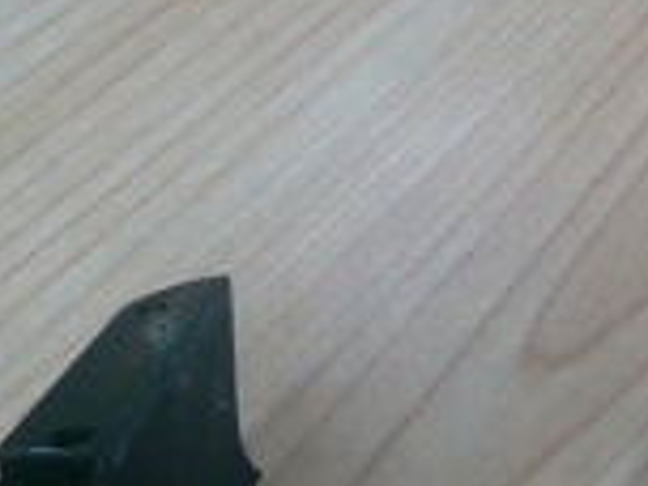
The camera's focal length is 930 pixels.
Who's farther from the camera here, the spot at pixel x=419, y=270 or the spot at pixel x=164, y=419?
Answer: The spot at pixel x=419, y=270
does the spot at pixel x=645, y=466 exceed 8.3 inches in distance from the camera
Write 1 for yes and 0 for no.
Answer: 0
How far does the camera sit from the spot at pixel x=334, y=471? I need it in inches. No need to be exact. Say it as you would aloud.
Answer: Four inches
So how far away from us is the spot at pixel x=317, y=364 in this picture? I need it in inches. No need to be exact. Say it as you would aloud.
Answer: Four inches
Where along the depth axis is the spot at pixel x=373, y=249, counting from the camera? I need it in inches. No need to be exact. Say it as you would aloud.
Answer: Five inches
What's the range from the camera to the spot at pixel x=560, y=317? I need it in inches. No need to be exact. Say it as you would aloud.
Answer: Four inches
